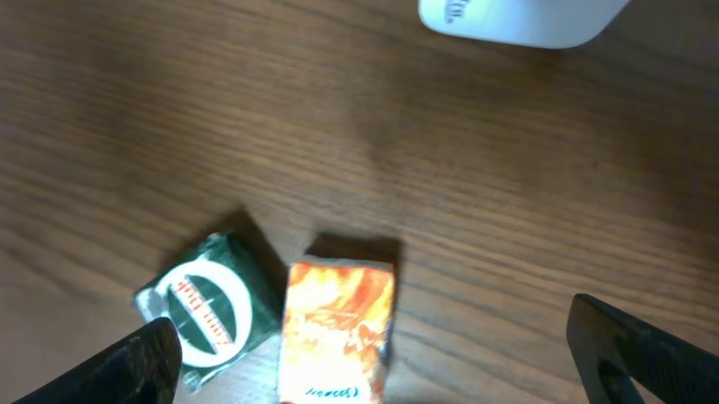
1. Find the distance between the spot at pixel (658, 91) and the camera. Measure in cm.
20.0 centimetres
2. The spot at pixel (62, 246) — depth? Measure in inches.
9.2 inches
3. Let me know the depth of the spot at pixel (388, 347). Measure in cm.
21.4 centimetres
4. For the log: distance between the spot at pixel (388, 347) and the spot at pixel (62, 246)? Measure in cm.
20.9 centimetres
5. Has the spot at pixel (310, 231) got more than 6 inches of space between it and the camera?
yep
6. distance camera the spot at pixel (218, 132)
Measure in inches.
8.8 inches
